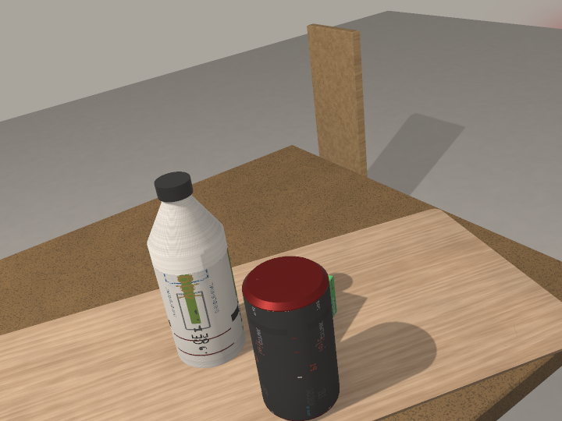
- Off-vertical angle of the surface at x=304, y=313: 0 deg
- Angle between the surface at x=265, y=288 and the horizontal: 0 deg
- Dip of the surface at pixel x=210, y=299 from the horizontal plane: 90 deg
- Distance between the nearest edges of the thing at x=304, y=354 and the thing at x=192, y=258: 46 millimeters
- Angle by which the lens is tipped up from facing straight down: 61 deg
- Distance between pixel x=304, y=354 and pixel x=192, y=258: 122 millimeters
